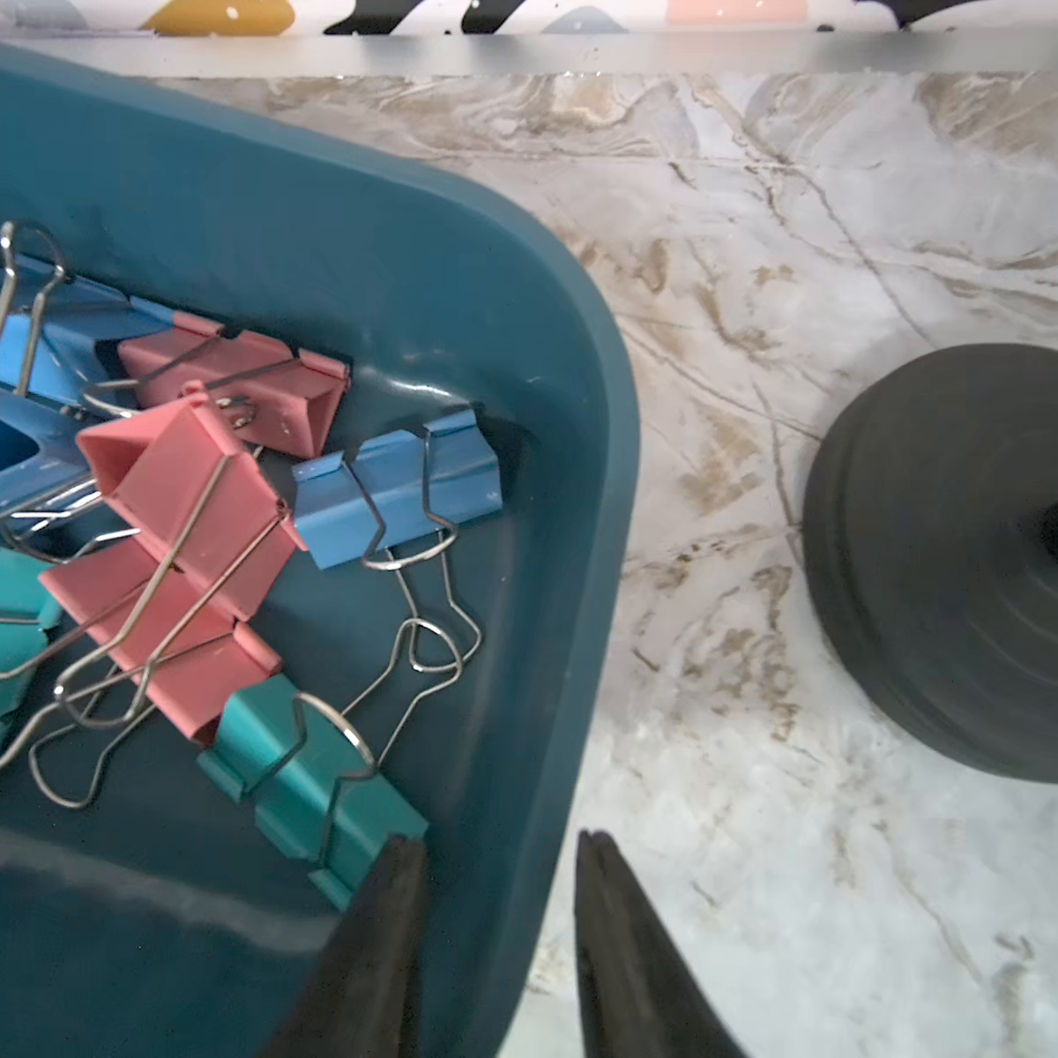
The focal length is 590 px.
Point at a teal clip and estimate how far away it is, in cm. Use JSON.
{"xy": [309, 786], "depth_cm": 12.9}
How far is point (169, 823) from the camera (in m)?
0.145
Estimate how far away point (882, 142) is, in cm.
19.9
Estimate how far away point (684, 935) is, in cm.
14.6
